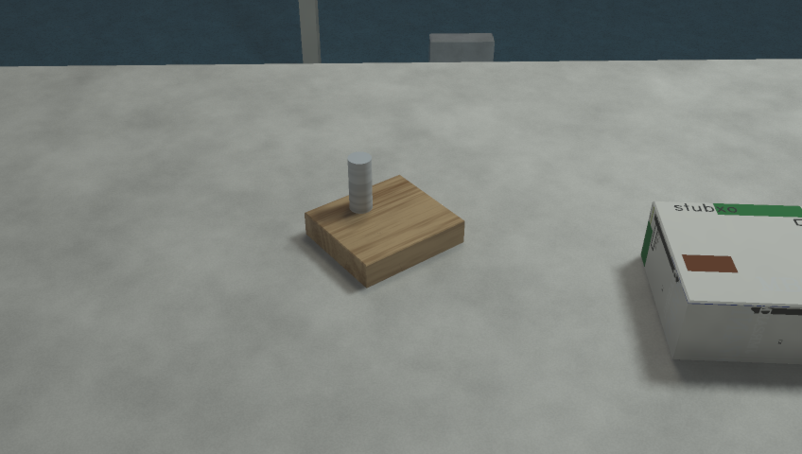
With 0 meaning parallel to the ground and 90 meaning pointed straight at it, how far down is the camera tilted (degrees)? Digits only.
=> 36
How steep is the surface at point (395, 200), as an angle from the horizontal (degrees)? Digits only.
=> 0
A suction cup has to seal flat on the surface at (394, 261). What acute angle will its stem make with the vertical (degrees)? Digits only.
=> 90
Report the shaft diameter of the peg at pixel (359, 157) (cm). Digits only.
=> 1.3
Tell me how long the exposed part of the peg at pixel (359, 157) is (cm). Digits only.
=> 3.1
